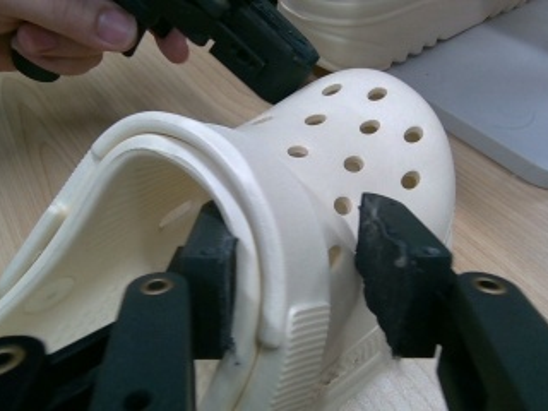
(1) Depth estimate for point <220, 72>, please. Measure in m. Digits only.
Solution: 0.272
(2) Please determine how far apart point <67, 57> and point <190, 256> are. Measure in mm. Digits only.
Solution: 159
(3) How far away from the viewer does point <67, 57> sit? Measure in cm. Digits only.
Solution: 17.9
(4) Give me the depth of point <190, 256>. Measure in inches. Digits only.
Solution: 2.8
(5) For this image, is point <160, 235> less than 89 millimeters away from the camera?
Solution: No.
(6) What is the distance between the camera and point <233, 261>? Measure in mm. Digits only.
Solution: 78
